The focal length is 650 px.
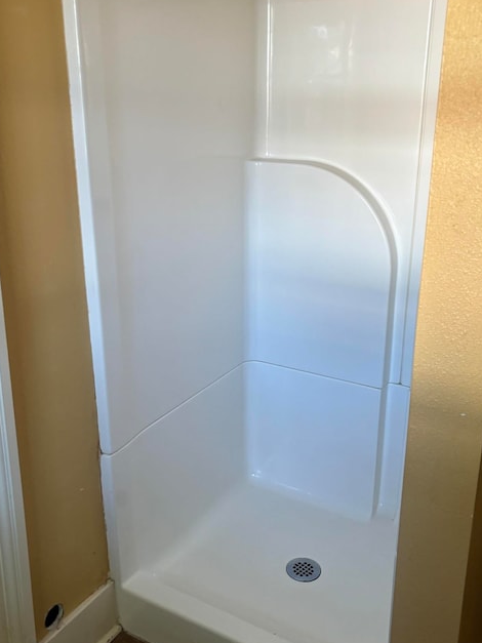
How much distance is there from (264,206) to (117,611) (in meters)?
1.22

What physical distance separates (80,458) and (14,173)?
692 mm

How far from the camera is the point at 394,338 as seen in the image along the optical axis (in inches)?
75.3

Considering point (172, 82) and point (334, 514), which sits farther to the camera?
point (334, 514)

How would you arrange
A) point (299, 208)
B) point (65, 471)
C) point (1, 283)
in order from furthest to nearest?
point (299, 208), point (65, 471), point (1, 283)

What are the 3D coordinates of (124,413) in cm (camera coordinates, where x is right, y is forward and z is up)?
(-29, 165, -23)

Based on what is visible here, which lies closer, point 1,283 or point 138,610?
point 1,283

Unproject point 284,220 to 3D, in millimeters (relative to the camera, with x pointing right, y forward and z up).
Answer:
(132, 1969, 304)

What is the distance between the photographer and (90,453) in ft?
5.29

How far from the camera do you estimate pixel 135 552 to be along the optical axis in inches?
69.9

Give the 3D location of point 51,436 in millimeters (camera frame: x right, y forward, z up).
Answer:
(-430, 1497, -261)

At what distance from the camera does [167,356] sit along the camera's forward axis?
1768 mm

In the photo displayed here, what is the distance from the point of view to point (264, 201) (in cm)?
198

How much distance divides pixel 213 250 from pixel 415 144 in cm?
63

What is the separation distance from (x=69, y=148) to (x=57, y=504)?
0.82 meters

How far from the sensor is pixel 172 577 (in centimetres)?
182

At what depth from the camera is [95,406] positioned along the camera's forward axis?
1.60 metres

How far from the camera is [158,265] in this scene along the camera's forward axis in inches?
65.8

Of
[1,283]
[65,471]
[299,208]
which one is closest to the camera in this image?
[1,283]

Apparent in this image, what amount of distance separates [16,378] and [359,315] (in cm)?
100

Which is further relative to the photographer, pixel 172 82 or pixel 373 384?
pixel 373 384

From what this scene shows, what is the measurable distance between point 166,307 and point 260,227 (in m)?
0.46

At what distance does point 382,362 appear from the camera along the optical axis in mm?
1941
